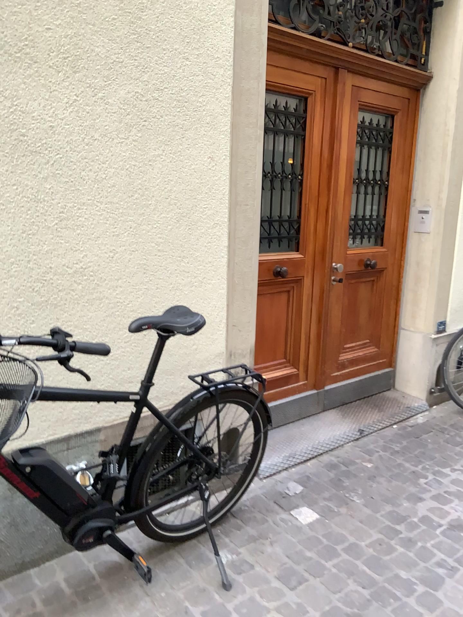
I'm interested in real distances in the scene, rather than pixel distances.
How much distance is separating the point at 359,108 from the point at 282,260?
3.53 feet

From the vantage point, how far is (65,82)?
1.77m

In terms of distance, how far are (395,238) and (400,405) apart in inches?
45.7

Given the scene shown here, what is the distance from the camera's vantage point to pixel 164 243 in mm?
2135

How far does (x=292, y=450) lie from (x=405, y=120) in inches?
89.9

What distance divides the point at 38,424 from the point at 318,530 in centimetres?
128

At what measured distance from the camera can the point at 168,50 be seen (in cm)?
199

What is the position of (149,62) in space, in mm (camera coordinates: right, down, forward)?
(-312, -919, 1948)

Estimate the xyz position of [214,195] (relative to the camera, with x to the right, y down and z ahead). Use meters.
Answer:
(-0.08, -0.49, 2.26)

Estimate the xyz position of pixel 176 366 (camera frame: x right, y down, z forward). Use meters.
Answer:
(-0.25, 0.26, 2.29)

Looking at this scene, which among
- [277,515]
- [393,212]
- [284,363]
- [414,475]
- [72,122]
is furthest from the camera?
[393,212]

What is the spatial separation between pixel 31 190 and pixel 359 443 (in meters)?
2.32

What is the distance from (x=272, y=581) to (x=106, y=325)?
1.17 meters

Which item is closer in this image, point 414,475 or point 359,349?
point 414,475

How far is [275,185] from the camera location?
2904 millimetres

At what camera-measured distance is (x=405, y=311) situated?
3.73 m

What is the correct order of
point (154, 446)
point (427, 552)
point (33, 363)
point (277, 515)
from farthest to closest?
point (277, 515), point (427, 552), point (154, 446), point (33, 363)

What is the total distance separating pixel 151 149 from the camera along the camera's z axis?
2.02m

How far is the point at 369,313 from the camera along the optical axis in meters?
3.64

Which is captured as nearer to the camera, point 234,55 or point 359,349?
point 234,55

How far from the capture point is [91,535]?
5.84ft

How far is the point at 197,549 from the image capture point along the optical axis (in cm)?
214

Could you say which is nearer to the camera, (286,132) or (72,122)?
(72,122)
